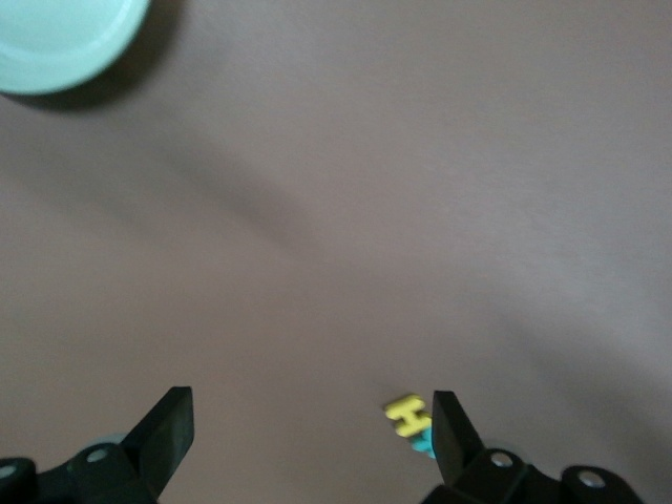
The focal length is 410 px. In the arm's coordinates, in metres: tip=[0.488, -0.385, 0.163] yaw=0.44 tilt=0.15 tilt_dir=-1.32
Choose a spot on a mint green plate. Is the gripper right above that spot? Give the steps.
Mint green plate: at (57, 42)
Going straight down, the gripper lands at: (332, 284)
Offset right in the image: about -0.188 m
Offset up in the image: about 0.183 m
Image right, in the arm's axes = (cos(yaw), sin(yaw)) = (cos(0.44), sin(0.44)) = (0.905, 0.426)
Image up, in the arm's axes = (-sin(yaw), cos(yaw)) = (-0.426, 0.905)
Move = offset right * image right + offset up * image up = -0.188 * (0.905, 0.426) + 0.183 * (-0.426, 0.905) = (-0.248, 0.086) m
New position = tip + move = (0.488, -0.385) + (-0.248, 0.086) = (0.240, -0.299) m
Length of the move = sqrt((-0.248)^2 + 0.086^2) = 0.262 m
Lined up (within 0.02 m)? 0.262 >= 0.02, so no
